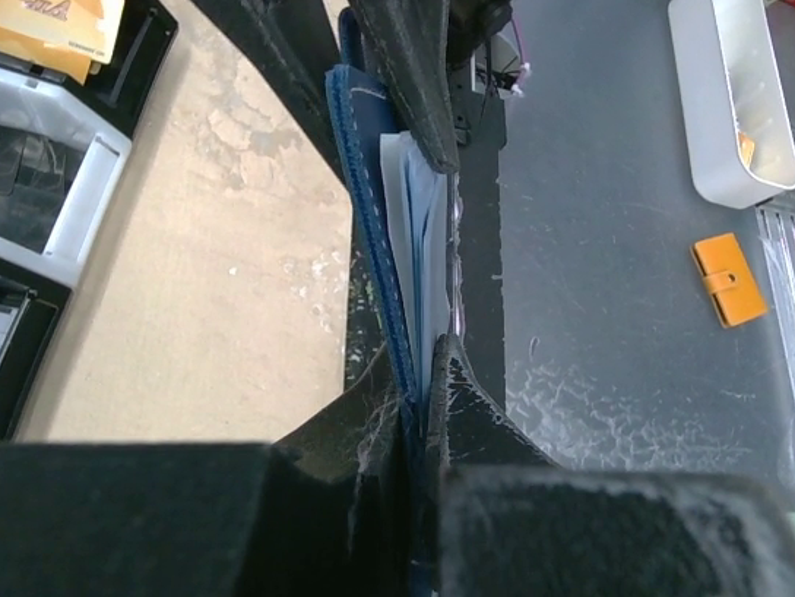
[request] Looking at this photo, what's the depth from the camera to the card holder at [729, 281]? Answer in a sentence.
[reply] The card holder at [729, 281] sits 67 cm from the camera.
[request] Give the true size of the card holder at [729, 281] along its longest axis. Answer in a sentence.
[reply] The maximum extent of the card holder at [729, 281] is roughly 11 cm.
